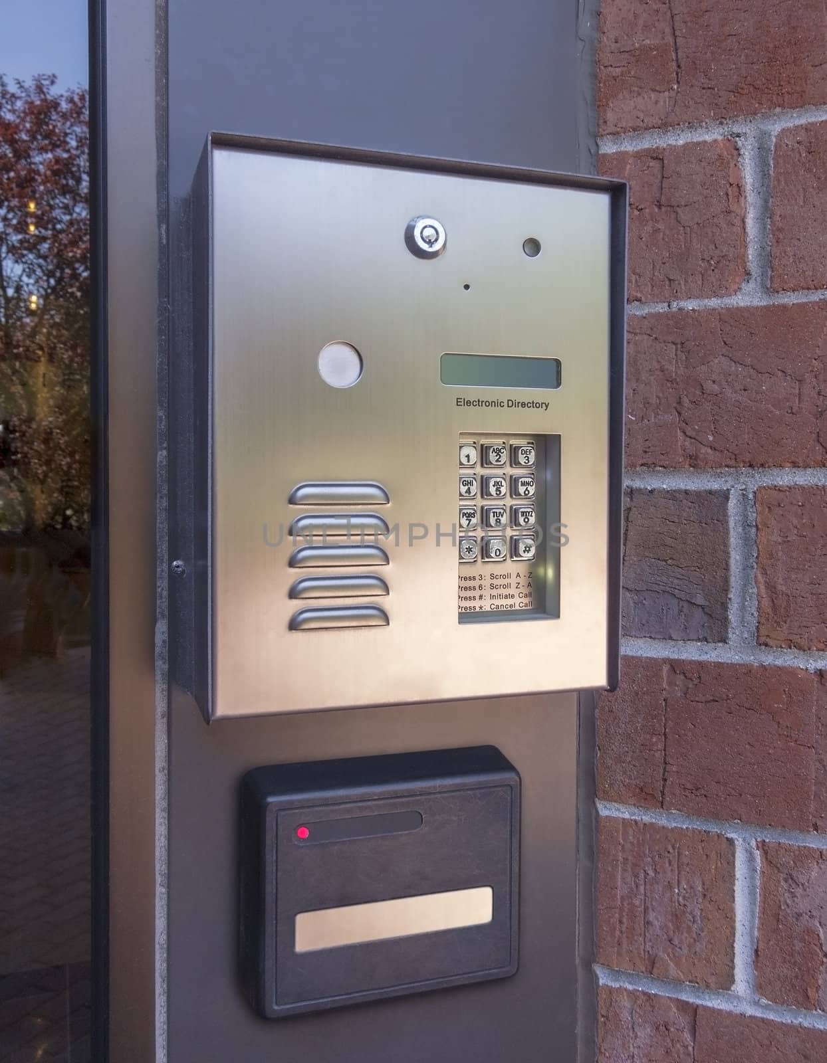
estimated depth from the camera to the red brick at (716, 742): 68.8 centimeters.
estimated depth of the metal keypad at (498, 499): 64.6 centimeters.
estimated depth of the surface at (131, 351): 64.2 centimeters.
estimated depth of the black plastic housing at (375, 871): 64.3 centimeters.
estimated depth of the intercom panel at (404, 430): 62.0 centimeters.
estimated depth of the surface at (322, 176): 60.5 centimeters.
